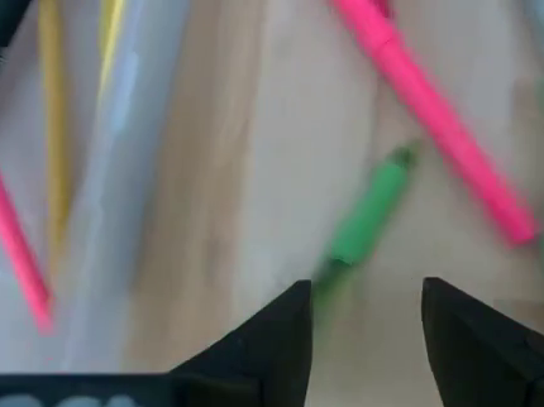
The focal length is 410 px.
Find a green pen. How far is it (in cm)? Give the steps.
Location: (354, 240)
Edges: (348, 216), (379, 235)
Apparent size = sqrt((379 - 348)^2 + (235 - 216)^2) = 36 px
Real size: about 1.2 cm
Distance = focal length * real size / apparent size = 410 * 1.2 / 36 = 13.7 cm
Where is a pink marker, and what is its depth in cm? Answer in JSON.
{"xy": [375, 32], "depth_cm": 13.4}
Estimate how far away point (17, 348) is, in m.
0.155
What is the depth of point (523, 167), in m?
0.127
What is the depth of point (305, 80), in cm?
14.6
